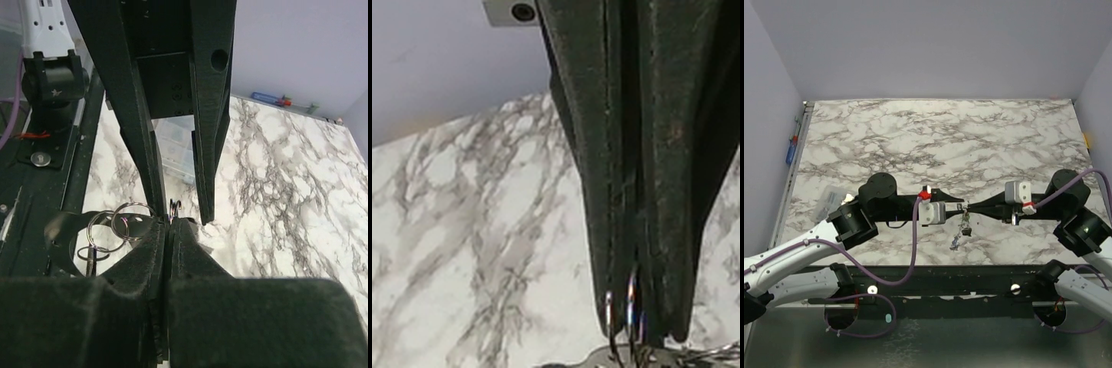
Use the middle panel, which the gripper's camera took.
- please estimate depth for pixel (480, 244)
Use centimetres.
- Estimated at 68.2cm.
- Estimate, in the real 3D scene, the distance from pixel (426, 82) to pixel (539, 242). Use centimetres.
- Estimated: 29.1cm.
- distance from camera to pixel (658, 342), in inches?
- Roughly 5.7in from the viewpoint.
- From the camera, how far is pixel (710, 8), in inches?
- It's roughly 5.1in from the lens.
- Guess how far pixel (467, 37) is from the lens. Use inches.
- The depth is 31.7in.
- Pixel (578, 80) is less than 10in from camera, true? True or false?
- True
